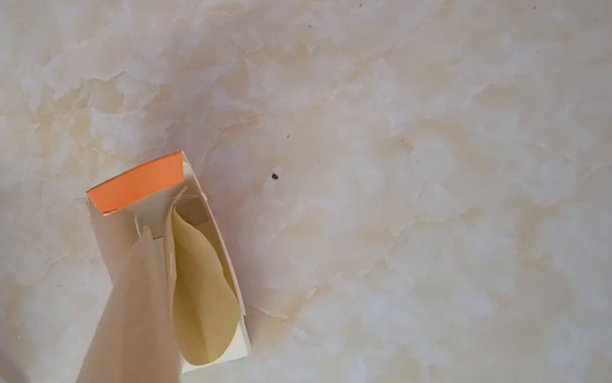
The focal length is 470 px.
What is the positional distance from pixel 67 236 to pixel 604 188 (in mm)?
341

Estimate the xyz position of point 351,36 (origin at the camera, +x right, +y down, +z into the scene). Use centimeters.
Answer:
(2.4, -9.7, 35.6)

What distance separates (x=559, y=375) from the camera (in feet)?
1.112

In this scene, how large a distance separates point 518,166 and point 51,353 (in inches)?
13.12

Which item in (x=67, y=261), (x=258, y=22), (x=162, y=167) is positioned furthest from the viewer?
(x=258, y=22)

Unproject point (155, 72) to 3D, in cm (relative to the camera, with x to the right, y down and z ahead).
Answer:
(-11.2, -8.4, 34.3)

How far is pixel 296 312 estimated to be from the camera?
33.1cm

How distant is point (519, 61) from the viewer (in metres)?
0.361

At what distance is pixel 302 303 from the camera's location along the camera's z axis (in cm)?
33.2

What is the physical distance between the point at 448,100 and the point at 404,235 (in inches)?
3.36

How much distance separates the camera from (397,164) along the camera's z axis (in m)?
0.348

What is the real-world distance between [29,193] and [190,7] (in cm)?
18.1

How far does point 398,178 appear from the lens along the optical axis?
1.137 ft

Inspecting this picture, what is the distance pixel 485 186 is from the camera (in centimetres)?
35.0

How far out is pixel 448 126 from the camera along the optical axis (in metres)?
0.353

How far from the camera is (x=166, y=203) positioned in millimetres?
231

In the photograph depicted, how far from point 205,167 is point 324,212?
86 millimetres

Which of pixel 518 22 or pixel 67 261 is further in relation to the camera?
pixel 518 22

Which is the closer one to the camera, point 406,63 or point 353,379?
point 353,379

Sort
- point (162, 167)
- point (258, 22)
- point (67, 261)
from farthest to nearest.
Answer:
point (258, 22) → point (67, 261) → point (162, 167)

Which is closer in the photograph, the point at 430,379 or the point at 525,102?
the point at 430,379

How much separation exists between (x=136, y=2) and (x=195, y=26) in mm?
50

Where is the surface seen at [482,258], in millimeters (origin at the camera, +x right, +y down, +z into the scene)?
(99, 40, 344)
